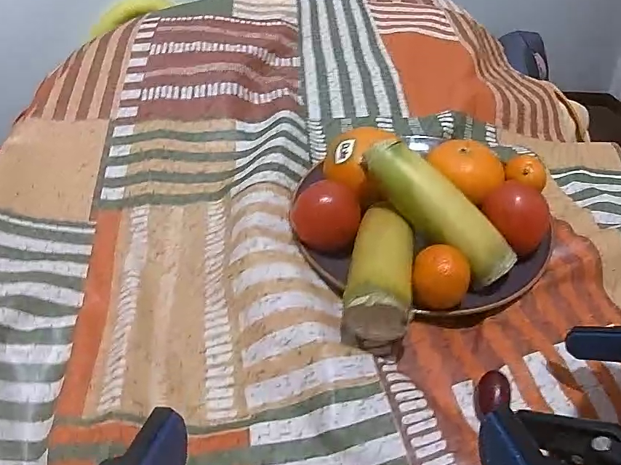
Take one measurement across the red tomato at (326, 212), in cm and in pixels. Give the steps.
Actual size ≈ 4.6 cm
Edges: (314, 248), (337, 182)
Size in the image = √((337 − 314)² + (248 − 182)²) = 70 px
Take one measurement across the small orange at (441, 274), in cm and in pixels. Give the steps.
Actual size ≈ 3.8 cm
Edges: (441, 244), (441, 309)
Size in the image = 309 − 244 = 65 px
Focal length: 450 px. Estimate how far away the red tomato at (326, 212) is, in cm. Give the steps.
Depth = focal length × actual size ÷ size in the image = 450 × 4.6 ÷ 70 = 29.6 cm
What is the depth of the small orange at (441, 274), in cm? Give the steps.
Depth = focal length × actual size ÷ size in the image = 450 × 3.8 ÷ 65 = 26.3 cm
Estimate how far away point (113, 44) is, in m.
0.394
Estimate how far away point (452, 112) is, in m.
0.420
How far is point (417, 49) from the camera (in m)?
0.491
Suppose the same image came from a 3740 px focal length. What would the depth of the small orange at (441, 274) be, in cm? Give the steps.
Depth = focal length × actual size ÷ size in the image = 3740 × 3.8 ÷ 65 = 218.6 cm
